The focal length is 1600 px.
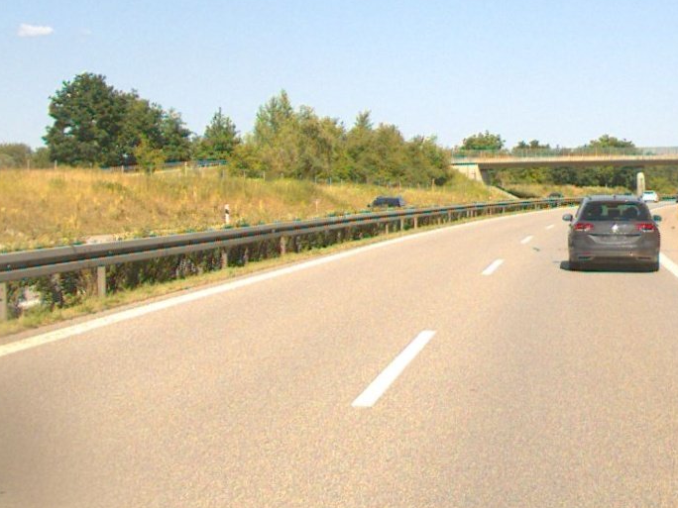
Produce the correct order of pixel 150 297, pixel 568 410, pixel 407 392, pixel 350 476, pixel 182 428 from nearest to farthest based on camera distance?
pixel 350 476 → pixel 182 428 → pixel 568 410 → pixel 407 392 → pixel 150 297

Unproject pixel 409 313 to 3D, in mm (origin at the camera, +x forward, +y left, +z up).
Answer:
(19330, -855, -684)

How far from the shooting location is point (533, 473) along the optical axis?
8.54m

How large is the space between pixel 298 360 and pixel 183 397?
261 cm

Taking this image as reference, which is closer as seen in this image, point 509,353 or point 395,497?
point 395,497

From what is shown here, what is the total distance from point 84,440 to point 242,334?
7056 millimetres

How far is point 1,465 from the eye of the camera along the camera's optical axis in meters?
9.02

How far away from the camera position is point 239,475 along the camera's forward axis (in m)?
8.74

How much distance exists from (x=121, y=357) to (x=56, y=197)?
64431 mm

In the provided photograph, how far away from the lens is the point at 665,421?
34.6ft

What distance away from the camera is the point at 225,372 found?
1353 cm

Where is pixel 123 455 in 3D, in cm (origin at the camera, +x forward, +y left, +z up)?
(931, 119, -107)

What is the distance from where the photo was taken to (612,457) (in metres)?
9.17

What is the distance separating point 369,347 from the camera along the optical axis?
15561 mm

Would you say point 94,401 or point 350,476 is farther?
point 94,401

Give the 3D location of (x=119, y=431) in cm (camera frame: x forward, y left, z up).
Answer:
(1022, 133, -104)

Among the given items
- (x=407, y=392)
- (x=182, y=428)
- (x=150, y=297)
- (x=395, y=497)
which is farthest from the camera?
(x=150, y=297)

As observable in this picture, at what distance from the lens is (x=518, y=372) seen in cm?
1348

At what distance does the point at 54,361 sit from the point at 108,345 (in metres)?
1.41

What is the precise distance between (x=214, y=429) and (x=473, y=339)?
6.43 metres

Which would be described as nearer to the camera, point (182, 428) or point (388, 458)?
point (388, 458)

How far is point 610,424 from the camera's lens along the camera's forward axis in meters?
10.4

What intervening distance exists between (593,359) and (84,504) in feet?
24.0
